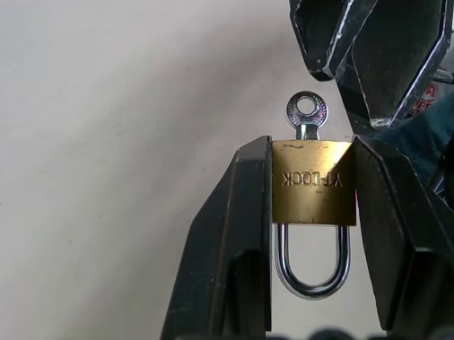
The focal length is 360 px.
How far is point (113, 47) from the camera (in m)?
0.294
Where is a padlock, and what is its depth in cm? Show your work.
Position in the image: (312, 169)
Opposite edges: (314, 93), (314, 299)
Size in pixels = 299 - 93 = 206 px
Physical size ≈ 5.9 cm
Distance = focal length * physical size / size in pixels = 360 * 5.9 / 206 = 10.3 cm
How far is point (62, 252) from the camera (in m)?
0.183
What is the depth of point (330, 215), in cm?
9.6
